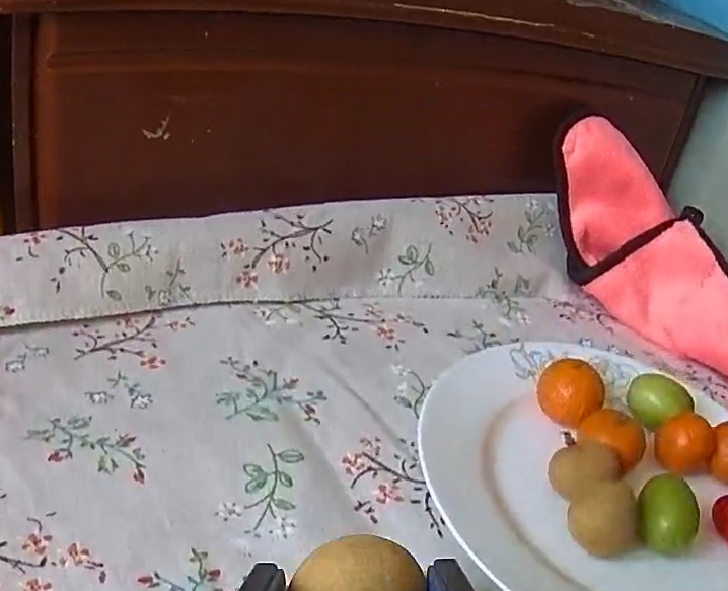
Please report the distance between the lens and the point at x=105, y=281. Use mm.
The camera is 359 mm from the point at x=105, y=281.
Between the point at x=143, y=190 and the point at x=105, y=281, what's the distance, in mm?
Roughly 59 mm in a straight line.
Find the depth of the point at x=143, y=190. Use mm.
I'd say 390 mm.
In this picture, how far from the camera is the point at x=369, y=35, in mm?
The camera is 390 mm from the point at x=369, y=35.
